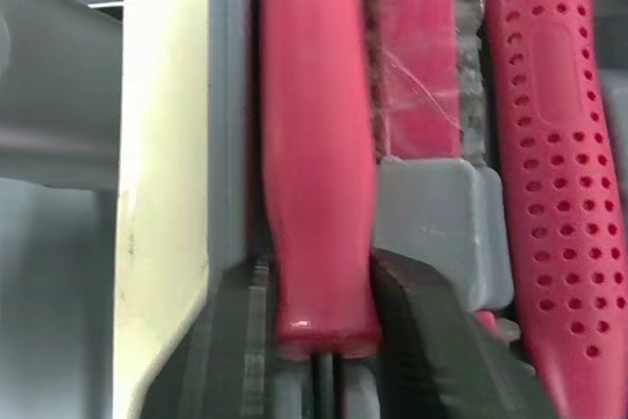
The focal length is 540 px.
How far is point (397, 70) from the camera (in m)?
0.110
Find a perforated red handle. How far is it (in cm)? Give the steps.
Pixel: (570, 262)
Opposite edges: (504, 184), (615, 171)
Span in the image = √((615 - 504)² + (184 - 171)²) = 112 px
Actual span ≈ 2.1 cm
Depth = focal length · actual span / span in the image = 540 · 2.1 / 112 = 10.1 cm
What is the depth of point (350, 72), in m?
0.102
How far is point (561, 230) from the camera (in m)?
0.104
